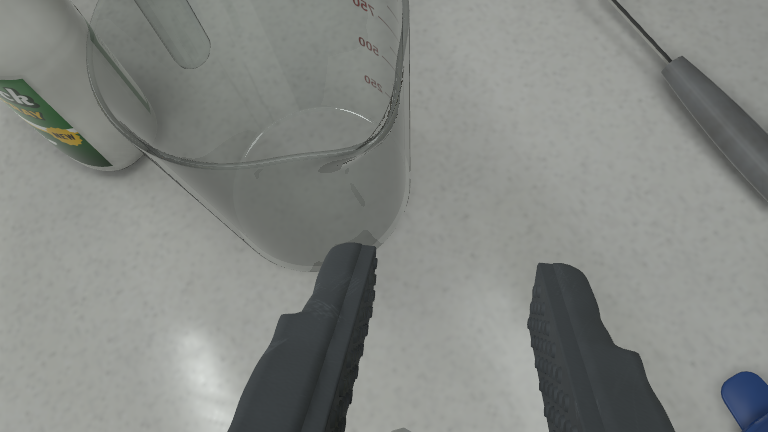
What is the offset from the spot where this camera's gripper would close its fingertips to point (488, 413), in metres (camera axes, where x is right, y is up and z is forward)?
(0.033, -0.078, 0.165)

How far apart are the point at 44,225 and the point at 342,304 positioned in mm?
319

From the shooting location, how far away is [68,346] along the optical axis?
36.7 centimetres

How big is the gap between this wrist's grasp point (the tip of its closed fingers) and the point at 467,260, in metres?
0.197

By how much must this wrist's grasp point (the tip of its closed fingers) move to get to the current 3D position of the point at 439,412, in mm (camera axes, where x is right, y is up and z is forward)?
(10, -78, 168)

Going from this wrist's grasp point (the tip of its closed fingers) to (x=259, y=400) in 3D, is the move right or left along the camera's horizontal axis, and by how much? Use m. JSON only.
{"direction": "left", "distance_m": 0.035}

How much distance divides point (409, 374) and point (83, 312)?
0.178 m

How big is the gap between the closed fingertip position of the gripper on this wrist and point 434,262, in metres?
0.197

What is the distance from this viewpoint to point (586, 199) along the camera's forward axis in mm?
368

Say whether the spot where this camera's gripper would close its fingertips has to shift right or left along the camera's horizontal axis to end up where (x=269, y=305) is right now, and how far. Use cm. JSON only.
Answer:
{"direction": "left", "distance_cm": 7.6}

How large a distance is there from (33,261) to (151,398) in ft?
0.356

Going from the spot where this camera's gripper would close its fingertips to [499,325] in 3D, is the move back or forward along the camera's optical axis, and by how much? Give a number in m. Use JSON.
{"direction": "forward", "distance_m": 0.180}

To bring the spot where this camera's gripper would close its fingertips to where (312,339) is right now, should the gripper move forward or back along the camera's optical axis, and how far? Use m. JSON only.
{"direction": "back", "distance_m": 0.045}

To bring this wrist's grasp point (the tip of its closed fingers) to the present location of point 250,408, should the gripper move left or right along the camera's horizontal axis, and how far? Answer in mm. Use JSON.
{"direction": "left", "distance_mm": 36}

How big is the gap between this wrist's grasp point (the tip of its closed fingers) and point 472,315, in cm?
18.9

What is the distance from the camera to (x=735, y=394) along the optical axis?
1.055 feet

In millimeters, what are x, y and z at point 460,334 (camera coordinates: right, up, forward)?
(38, -59, 348)

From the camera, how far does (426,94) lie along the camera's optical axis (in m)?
0.402

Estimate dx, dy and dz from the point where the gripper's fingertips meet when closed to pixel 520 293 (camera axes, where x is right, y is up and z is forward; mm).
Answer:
(53, -23, 185)

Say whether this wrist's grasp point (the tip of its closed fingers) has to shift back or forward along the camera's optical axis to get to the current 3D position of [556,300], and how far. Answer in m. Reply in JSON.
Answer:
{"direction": "back", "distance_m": 0.023}
